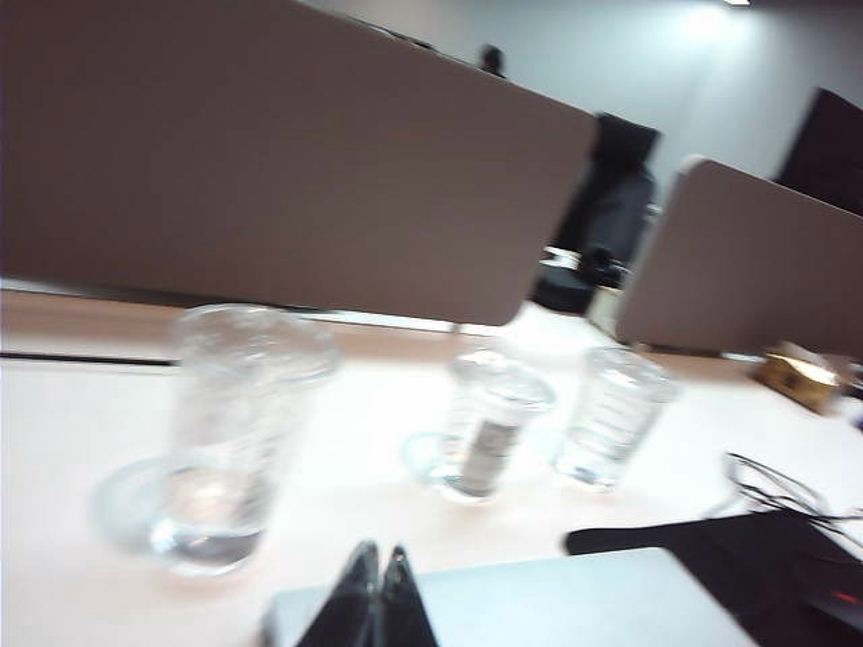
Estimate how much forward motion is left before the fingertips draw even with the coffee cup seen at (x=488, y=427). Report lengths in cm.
32.5 centimetres
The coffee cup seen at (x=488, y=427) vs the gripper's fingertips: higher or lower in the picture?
higher
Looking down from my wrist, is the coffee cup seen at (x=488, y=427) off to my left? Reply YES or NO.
NO
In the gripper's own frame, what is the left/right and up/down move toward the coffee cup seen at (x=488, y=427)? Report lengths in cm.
right: 4.3 centimetres, then down: 23.1 centimetres
